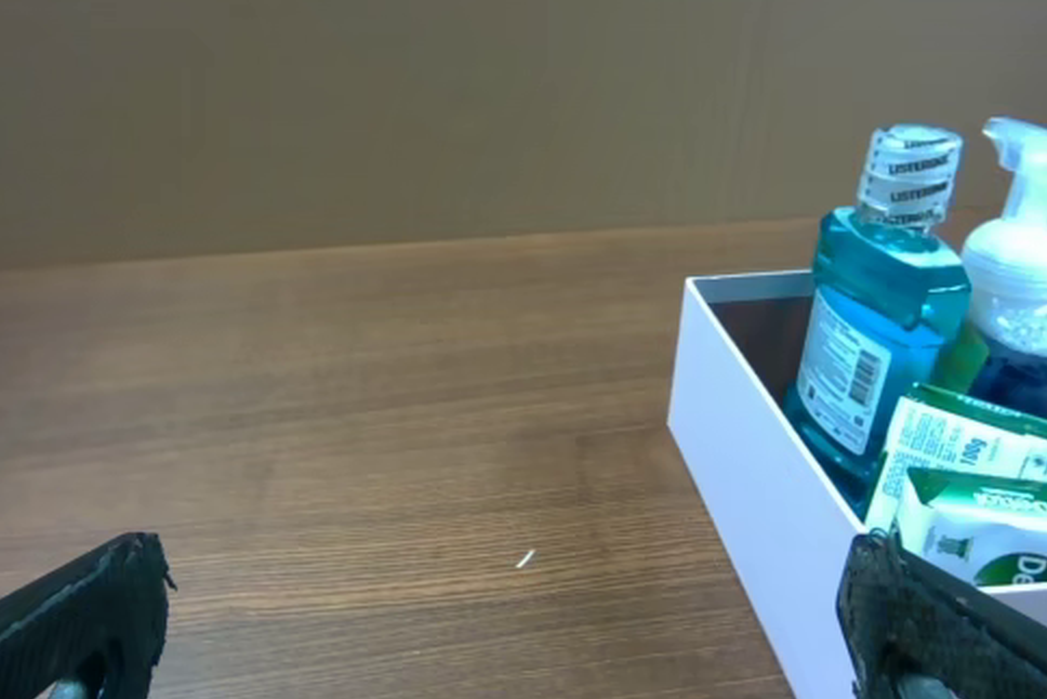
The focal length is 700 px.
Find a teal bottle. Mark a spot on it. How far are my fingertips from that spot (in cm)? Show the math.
Where the fingertips would meet: pixel (498, 568), depth ≈ 9.5 cm
Teal bottle: pixel (892, 288), depth ≈ 27.1 cm
Forward = object depth - fingertip depth = 27.1 - 9.5 = 17.6 cm
Right of the fingertips ≈ 15.1 cm
Down from the fingertips ≈ -4.6 cm
Total distance = √(forward² + right² + down²) = √(17.6² + 15.1² + (-4.6)²) = 23.6 cm
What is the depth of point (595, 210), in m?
0.62
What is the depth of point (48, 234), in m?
0.58
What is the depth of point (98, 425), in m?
0.40
